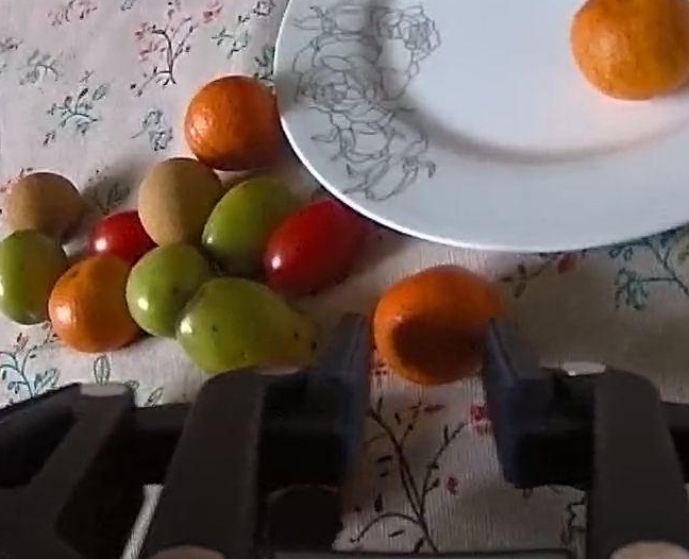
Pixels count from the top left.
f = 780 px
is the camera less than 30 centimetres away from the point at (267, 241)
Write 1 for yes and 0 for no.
1

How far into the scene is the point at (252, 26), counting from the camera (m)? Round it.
0.30 metres

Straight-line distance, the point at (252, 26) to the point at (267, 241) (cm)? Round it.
12 centimetres

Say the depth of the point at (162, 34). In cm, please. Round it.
34 centimetres

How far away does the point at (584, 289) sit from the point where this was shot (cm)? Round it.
19 centimetres

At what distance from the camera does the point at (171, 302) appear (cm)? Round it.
22 centimetres

